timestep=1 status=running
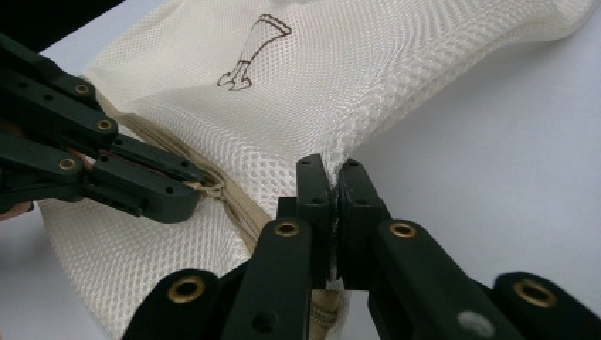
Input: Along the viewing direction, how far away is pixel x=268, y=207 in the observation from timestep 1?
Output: about 10.6 centimeters
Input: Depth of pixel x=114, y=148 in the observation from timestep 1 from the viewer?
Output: about 13.2 centimeters
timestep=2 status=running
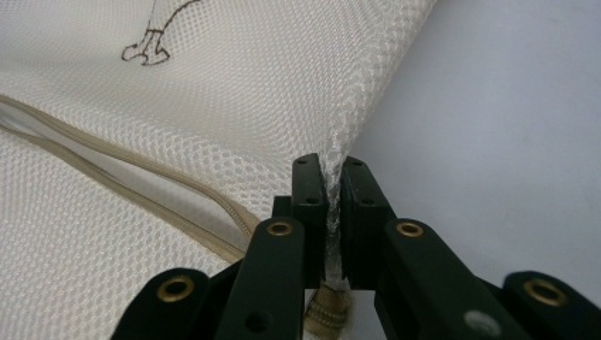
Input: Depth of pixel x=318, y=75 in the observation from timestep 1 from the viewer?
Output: about 22.5 centimeters
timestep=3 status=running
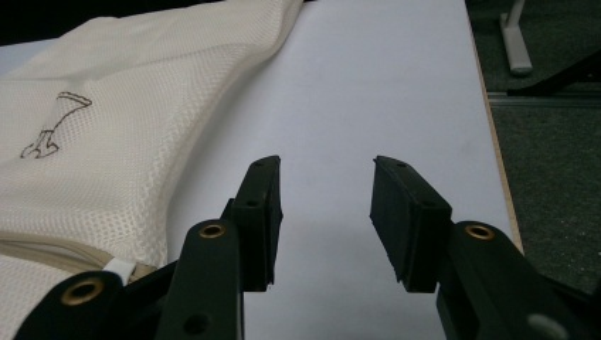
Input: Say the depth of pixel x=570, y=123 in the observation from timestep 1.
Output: about 16.2 centimeters
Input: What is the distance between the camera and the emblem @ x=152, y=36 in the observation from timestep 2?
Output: about 20.9 centimeters
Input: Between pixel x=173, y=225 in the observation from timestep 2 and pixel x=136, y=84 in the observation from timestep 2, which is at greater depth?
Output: pixel x=136, y=84 in the observation from timestep 2
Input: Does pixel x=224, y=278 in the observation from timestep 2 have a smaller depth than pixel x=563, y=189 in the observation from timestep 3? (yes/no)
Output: yes
